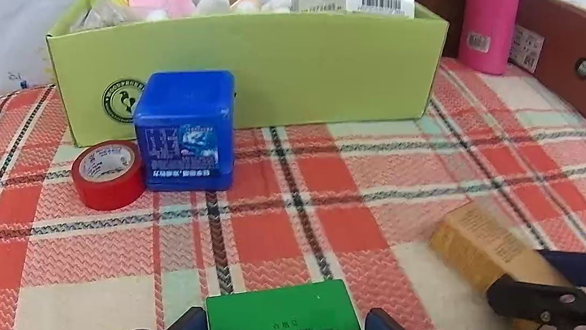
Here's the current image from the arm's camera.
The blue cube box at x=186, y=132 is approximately 5.4 cm in width.
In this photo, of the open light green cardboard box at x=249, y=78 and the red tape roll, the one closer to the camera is the red tape roll.
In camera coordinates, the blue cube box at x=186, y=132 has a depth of 20.9 cm.
